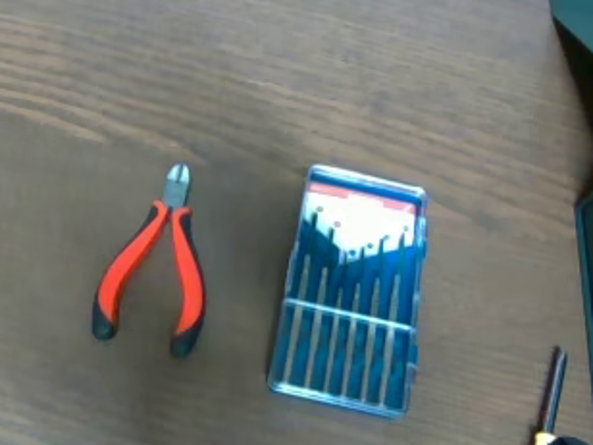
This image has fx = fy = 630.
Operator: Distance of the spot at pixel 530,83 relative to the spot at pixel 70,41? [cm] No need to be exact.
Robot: 31 cm.
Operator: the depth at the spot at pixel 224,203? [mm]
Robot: 358 mm.
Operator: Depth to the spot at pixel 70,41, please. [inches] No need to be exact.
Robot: 15 in.
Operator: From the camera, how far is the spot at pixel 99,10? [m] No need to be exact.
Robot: 0.41 m.
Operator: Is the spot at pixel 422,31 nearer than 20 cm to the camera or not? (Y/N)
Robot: N.
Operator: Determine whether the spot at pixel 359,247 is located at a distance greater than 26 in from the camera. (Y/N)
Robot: N.
